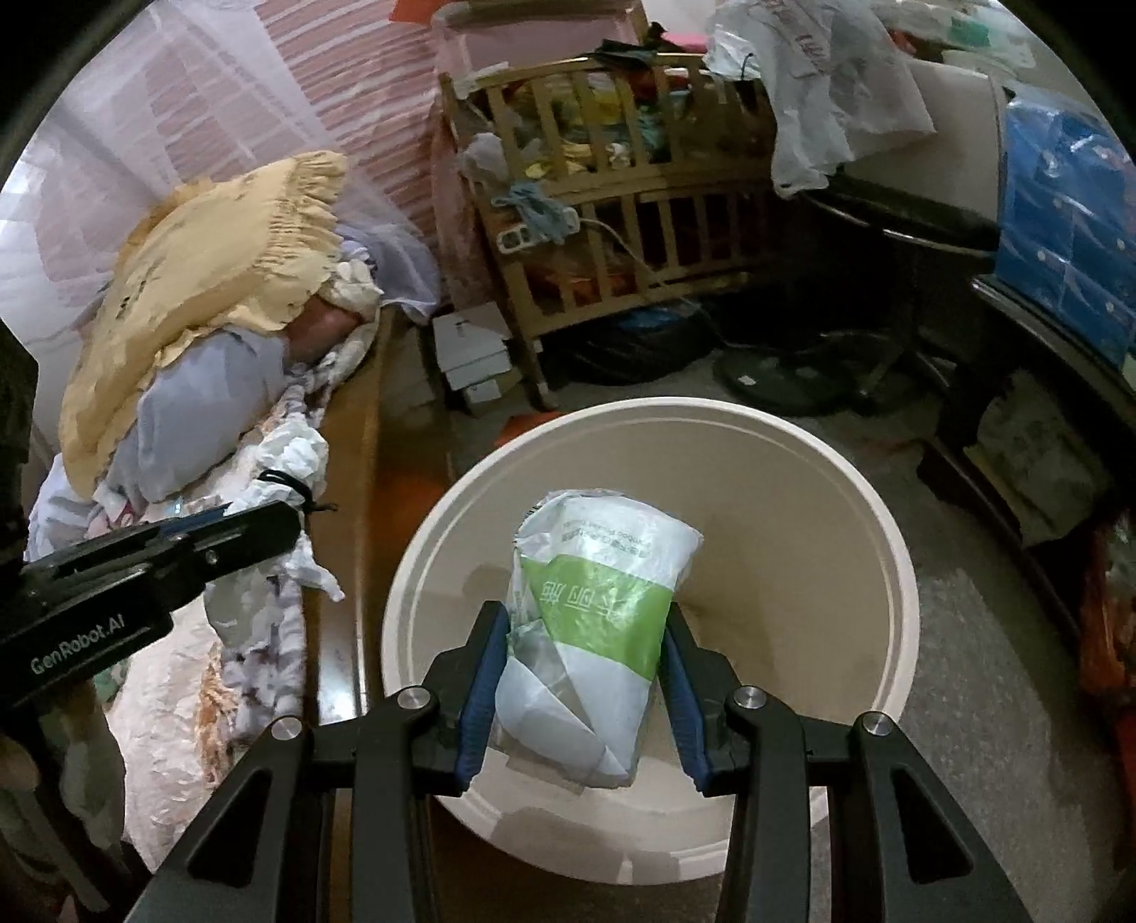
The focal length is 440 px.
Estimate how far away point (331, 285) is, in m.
0.416
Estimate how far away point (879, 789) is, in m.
0.046
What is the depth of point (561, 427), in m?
0.281
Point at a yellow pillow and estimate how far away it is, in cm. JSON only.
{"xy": [238, 251], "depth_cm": 32.7}
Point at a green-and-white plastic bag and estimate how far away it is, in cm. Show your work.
Position in the image: (601, 562)
Edges: (509, 612), (659, 655)
Size in pixels = √((659 - 509)² + (655 - 612)²) = 156 px
True size ≈ 4.0 cm
Depth = focal length · true size / size in pixels = 440 · 4.0 / 156 = 11.3 cm
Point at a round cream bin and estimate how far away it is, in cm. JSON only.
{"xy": [799, 584], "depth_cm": 27.7}
